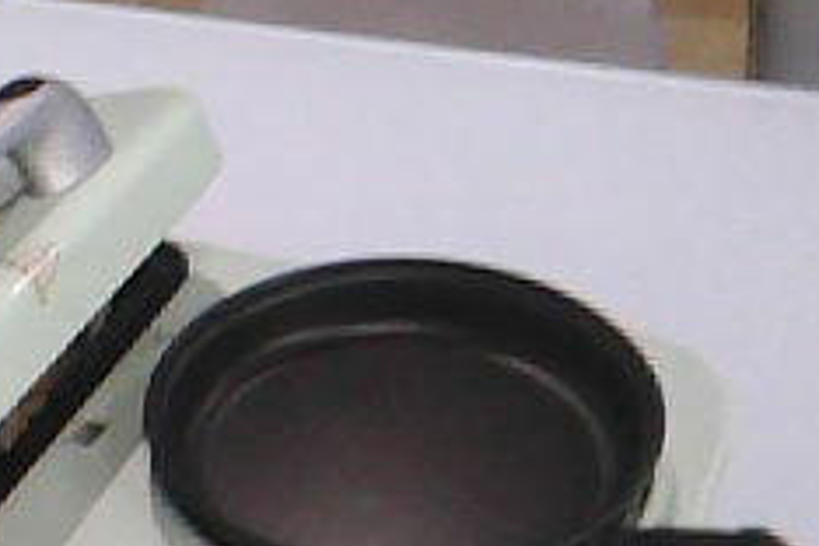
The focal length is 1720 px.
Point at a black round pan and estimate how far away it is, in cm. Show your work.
Pixel: (418, 432)
Edge pixels: (148, 435), (659, 435)
Span in pixels = 659 − 148 = 511 px
Physical span ≈ 15.8 cm
Depth = focal length × physical span / span in pixels = 1720 × 15.8 / 511 = 53.2 cm
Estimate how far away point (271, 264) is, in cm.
65.6
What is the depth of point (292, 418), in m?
0.578
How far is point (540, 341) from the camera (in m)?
0.590
